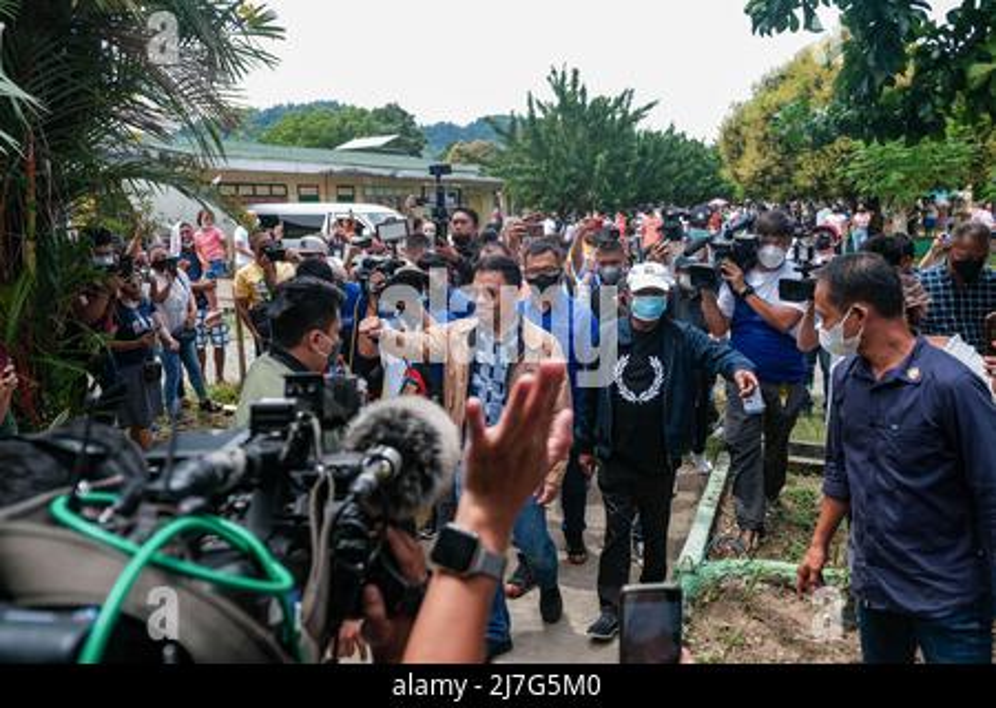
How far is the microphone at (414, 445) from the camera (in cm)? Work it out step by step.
Edge pixels: (401, 395), (401, 521)
Physical size across the line of sight ≈ 23.9 cm
Size in pixels = 521 - 395 = 126 px
Focal length ≈ 830 px
Distance from the camera = focal length × physical size / size in pixels = 830 × 23.9 / 126 = 157.4 cm
